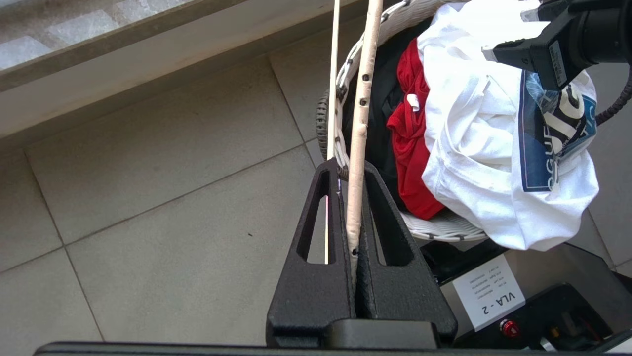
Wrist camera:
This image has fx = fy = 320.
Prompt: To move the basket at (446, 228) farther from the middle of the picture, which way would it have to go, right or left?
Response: Right.

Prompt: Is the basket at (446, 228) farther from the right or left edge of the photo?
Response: Left.

